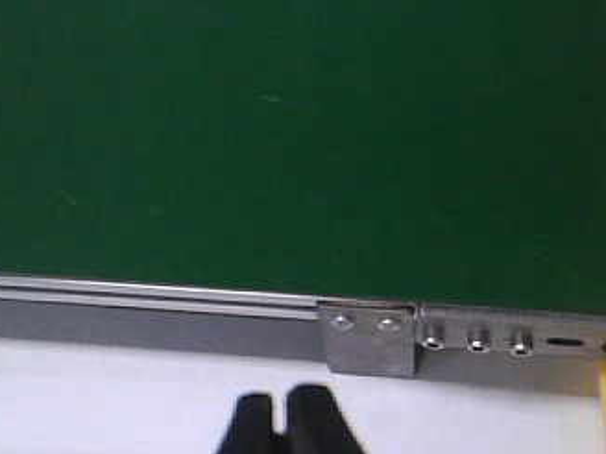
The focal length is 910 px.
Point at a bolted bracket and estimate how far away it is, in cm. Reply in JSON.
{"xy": [366, 334], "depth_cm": 32.2}
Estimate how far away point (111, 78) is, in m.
0.36
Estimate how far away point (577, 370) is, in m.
0.36
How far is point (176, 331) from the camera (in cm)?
38.6
